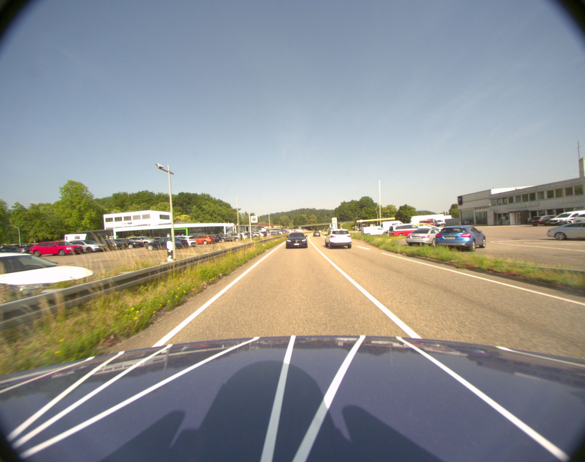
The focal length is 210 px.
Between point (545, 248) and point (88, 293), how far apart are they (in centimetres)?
2041

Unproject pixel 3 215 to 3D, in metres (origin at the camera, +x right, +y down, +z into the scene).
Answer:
(-79.78, -4.88, 56.57)

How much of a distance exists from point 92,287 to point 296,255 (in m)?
10.7

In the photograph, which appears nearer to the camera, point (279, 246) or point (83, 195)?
point (279, 246)

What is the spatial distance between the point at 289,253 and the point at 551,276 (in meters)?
12.4

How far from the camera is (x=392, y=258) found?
11546mm

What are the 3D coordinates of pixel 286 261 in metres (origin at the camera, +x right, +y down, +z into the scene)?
(-0.41, 1.58, 11.38)

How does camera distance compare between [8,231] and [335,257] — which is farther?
[8,231]

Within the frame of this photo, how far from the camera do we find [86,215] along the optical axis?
64.1 m

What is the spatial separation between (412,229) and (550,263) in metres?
21.8

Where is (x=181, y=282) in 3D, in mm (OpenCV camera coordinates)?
(-2850, 1249, 5213)

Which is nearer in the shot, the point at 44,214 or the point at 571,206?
the point at 571,206

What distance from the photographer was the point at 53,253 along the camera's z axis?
21302 mm

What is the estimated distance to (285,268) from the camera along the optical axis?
9.28 metres

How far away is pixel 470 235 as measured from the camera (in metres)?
11.4

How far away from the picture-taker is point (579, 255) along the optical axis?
9.64 meters

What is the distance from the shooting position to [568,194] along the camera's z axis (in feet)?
113

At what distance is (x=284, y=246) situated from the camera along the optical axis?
75.1ft

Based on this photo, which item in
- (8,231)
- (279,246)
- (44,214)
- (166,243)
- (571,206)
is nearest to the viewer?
(279,246)

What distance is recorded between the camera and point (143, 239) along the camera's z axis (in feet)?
109

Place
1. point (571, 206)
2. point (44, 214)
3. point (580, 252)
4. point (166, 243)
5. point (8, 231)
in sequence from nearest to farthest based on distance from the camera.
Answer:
point (580, 252)
point (166, 243)
point (571, 206)
point (44, 214)
point (8, 231)

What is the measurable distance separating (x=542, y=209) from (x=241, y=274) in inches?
2011

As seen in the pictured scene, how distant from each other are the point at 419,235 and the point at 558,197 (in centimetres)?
3612
